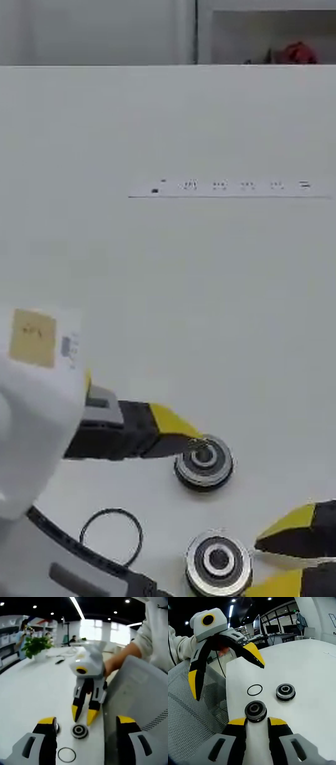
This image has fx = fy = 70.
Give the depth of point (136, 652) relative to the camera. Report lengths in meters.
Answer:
0.231m
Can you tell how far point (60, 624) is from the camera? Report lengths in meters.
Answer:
3.881m
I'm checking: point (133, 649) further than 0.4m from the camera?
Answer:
No
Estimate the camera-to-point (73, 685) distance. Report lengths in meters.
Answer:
0.344m
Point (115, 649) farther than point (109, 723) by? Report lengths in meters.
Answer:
4.144m
